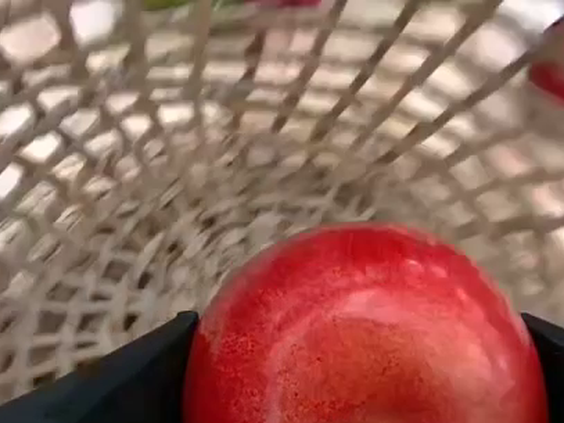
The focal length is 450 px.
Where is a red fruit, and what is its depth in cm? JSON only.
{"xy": [363, 395], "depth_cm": 7.4}
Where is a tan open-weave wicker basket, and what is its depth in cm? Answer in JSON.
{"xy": [110, 150], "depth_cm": 22.6}
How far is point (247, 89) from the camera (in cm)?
22.3
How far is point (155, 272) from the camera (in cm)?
22.2
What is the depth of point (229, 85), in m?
0.22
